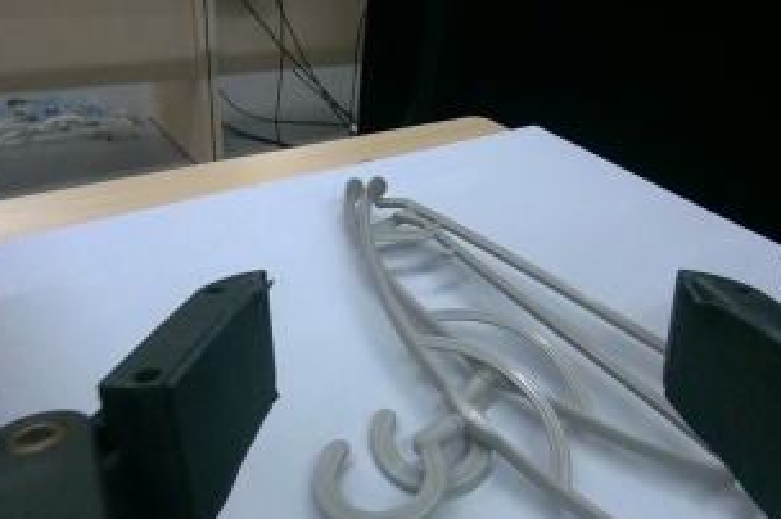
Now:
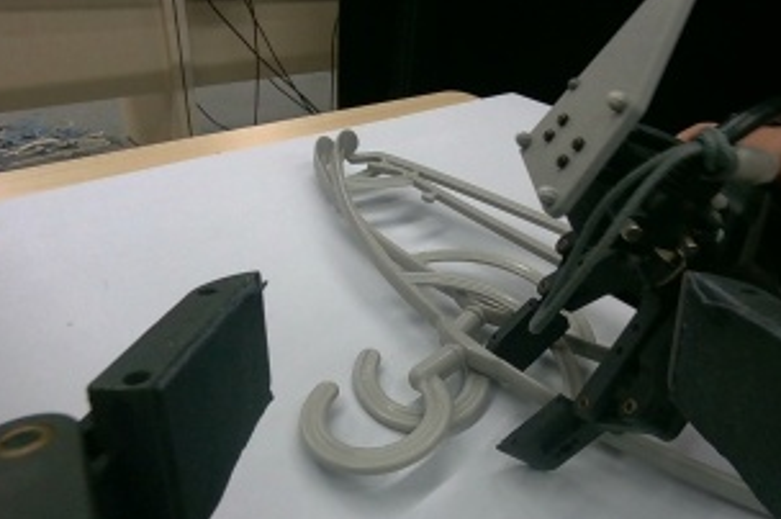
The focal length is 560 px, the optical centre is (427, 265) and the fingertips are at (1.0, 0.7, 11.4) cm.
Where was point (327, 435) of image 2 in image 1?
[338, 497]
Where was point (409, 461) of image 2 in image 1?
out of view
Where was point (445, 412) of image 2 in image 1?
[442, 481]
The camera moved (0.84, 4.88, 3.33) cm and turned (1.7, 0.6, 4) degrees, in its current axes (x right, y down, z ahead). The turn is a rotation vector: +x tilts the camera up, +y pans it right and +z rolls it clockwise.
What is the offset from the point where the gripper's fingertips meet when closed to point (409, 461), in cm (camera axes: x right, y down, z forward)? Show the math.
In image 1: out of view, so can't triangulate
Depth by eye: about 21.7 cm
Right of the camera = (x - centre x) * depth / focal length = (409 - 427) * 21.7 / 560 = -0.7 cm
Down from the camera = (y - centre y) * depth / focal length = (461 - 265) * 21.7 / 560 = 7.6 cm
Offset = (right, down, depth) - fingertips = (-0.7, 7.6, 21.7) - (1.0, 0.7, 11.4) = (-1.7, 6.9, 10.3) cm
Between the fingers? no
